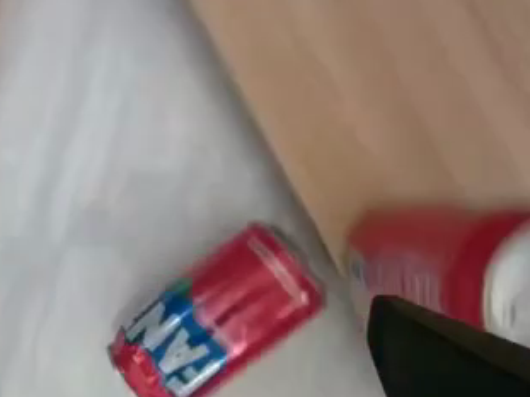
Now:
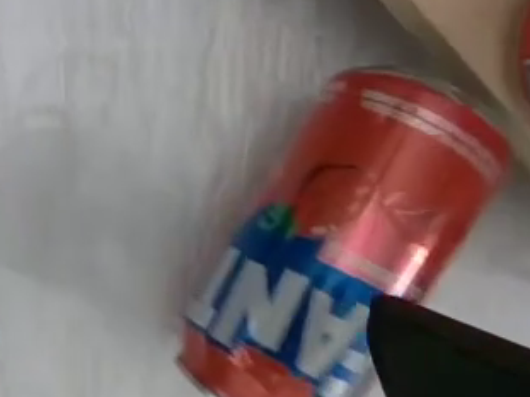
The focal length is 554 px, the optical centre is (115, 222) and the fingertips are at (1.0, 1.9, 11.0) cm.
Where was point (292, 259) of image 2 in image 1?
[179, 309]
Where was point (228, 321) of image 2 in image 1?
[136, 329]
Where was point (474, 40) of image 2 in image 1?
[331, 229]
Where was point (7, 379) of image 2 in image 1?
[20, 329]
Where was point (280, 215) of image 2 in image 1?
[187, 284]
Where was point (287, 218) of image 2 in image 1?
[189, 287]
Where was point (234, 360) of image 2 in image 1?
[135, 357]
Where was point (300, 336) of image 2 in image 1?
[166, 349]
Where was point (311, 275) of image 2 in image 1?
[184, 320]
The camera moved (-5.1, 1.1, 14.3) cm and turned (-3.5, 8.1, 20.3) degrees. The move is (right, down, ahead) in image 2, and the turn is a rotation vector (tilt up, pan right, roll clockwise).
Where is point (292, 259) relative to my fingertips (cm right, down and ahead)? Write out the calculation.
In image 1: (179, 309)
Lens distortion: small
Corrected for the turn = (179, 309) rotated by (3.5, -8.1, -20.3) degrees = (122, 261)
Disparity in x = 122 - 292 = -170 px
Pixels from centre = 122 - 115 = 7 px
Depth = (focal length * move right - pixels from centre * move ahead) / disparity = (554 * (-5.1) - 7 * 14.3) / (-170) = (-2825.4 - 100.1) / (-170) = -2925.5 / (-170) = 17.2 cm
Right of the camera = (x - centre x) * depth / focal length = (292 - 115) * 17.2 / 554 = 5.5 cm
Down from the camera = (y - centre y) * depth / focal length = (259 - 222) * 17.2 / 554 = 1.1 cm
From the fingertips = (right, down, depth) - fingertips = (5.5, 1.1, 17.2) - (1.0, 1.9, 11.0) = (4.5, -0.8, 6.2) cm
Between the fingers? no
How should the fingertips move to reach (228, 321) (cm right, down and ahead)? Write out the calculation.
In image 1: (136, 329)
Lens distortion: small
Corrected for the turn = (136, 329) rotated by (3.5, -8.1, -20.3) degrees = (89, 295)
Disparity in x = 89 - 228 = -139 px
Pixels from centre = 89 - 115 = -26 px
Depth = (focal length * move right - pixels from centre * move ahead) / disparity = (554 * (-5.1) - (-26) * 14.3) / (-139) = (-2825.4 - (-371.8)) / (-139) = -2453.6 / (-139) = 17.7 cm
Right of the camera = (x - centre x) * depth / focal length = (228 - 115) * 17.7 / 554 = 3.6 cm
Down from the camera = (y - centre y) * depth / focal length = (321 - 222) * 17.7 / 554 = 3.2 cm
From the fingertips = (right, down, depth) - fingertips = (3.6, 3.2, 17.7) - (1.0, 1.9, 11.0) = (2.6, 1.3, 6.7) cm
Between the fingers? no
